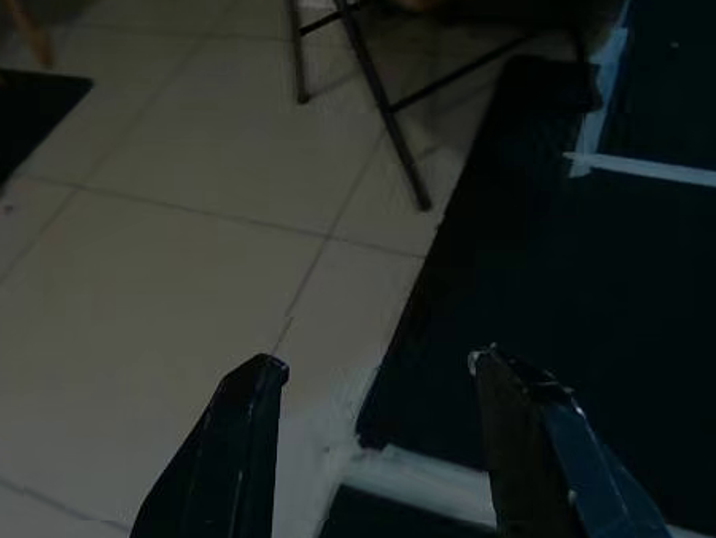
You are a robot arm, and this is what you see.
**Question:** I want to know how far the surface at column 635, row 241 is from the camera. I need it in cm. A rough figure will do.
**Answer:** Approximately 95 centimetres.

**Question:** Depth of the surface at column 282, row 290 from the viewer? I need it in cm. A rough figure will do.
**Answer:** Roughly 103 centimetres.

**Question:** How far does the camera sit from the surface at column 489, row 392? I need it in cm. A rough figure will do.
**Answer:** Roughly 11 centimetres.

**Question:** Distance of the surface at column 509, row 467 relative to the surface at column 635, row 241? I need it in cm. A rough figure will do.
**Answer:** Roughly 94 centimetres in a straight line.

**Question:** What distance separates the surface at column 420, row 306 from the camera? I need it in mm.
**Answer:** Approximately 959 millimetres.

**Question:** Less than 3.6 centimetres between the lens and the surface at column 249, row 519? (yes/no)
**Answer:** no

